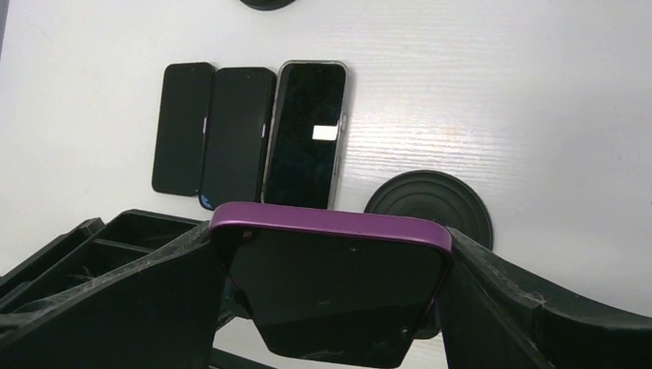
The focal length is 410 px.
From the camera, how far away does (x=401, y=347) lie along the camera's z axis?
17.5 cm

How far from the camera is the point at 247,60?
1.444ft

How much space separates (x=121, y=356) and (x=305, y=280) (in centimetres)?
6.6

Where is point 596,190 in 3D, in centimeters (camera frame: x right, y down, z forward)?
(20.9, 0.4, 31.0)

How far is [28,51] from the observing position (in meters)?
0.58

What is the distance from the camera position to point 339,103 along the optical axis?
0.39 m

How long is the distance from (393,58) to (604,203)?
0.21m

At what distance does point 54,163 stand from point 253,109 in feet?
1.03

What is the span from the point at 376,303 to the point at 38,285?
0.461ft

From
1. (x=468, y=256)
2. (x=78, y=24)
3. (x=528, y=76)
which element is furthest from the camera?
(x=78, y=24)

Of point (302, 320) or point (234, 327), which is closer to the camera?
point (302, 320)

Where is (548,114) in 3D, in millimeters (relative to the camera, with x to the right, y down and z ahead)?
(180, -56, 326)

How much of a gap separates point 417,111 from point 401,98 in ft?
0.06

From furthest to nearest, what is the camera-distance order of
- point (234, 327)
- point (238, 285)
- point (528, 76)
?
point (234, 327)
point (528, 76)
point (238, 285)

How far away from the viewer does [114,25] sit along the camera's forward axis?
52.0 centimetres

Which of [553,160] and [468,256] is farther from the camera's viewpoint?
[553,160]

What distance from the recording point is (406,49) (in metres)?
0.37

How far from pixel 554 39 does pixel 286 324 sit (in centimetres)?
31.2

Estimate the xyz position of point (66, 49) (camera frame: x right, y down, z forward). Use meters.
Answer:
(-0.346, -0.181, 0.553)

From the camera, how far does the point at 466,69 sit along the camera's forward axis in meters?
0.35

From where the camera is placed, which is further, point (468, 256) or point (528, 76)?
point (528, 76)

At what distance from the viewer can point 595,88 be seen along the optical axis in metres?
0.31

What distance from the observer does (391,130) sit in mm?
375
